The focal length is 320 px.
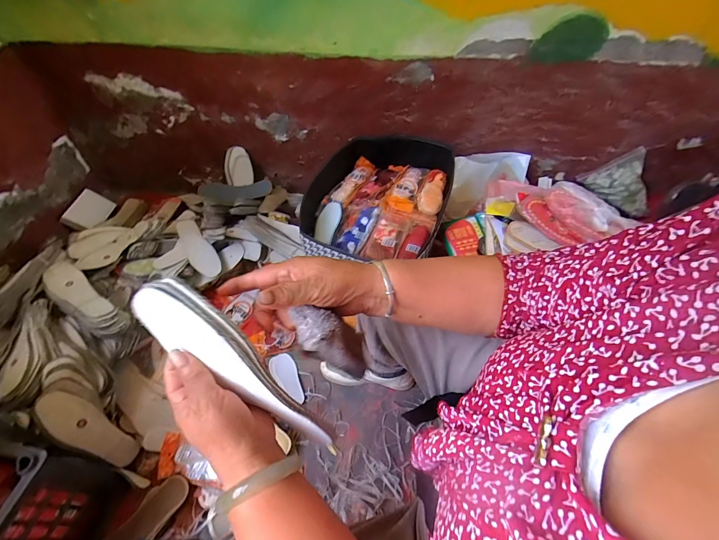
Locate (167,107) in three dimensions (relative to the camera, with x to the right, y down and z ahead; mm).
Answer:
(-648, -548, 1083)

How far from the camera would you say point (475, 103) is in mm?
1050

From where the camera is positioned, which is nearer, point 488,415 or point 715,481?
point 715,481

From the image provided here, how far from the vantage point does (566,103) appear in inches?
40.45

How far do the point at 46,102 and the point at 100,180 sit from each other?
1.023 feet

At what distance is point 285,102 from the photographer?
1.07 m

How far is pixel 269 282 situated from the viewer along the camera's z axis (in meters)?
0.32

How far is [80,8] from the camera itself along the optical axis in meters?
0.91

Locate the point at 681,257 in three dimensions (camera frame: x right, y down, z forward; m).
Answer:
(0.199, -0.008, 0.198)

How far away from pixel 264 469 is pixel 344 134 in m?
1.11

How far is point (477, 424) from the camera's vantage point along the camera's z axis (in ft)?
0.88

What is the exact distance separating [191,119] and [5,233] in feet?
2.10

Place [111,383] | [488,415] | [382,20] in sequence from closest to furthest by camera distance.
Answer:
[488,415]
[111,383]
[382,20]

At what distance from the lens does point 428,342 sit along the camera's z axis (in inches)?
17.35

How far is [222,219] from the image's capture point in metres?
1.01

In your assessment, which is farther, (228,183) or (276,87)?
(228,183)

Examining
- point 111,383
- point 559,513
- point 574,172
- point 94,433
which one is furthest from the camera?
point 574,172

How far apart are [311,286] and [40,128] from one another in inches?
52.60

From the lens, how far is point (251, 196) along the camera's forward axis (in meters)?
1.20

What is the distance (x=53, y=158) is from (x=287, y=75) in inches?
34.12

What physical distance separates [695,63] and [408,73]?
2.712 feet

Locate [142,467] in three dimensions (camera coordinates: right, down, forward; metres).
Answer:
(-0.467, 0.425, 0.690)

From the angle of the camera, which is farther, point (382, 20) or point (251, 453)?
point (382, 20)
